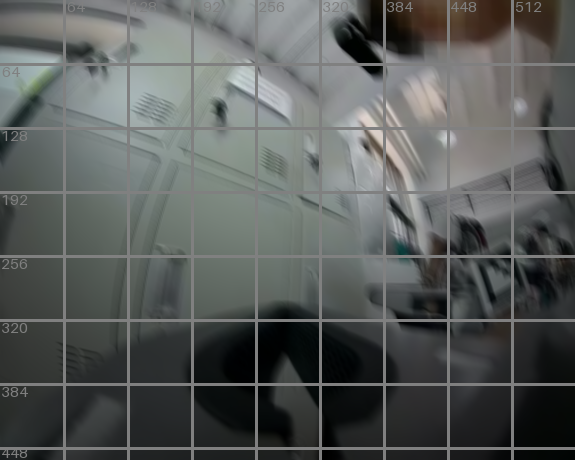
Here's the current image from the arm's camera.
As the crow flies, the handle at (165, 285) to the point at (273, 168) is 33.3 cm.
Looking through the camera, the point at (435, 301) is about 15.5 cm away.
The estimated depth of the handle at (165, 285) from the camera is 22.0 cm.
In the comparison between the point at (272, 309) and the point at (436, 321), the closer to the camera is the point at (272, 309).
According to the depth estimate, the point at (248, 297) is 29.9 cm from the camera.
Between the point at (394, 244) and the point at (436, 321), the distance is 85.4 cm.
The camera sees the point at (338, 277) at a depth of 47.2 cm.
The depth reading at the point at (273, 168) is 40.6 cm.
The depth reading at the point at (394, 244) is 90.2 cm.
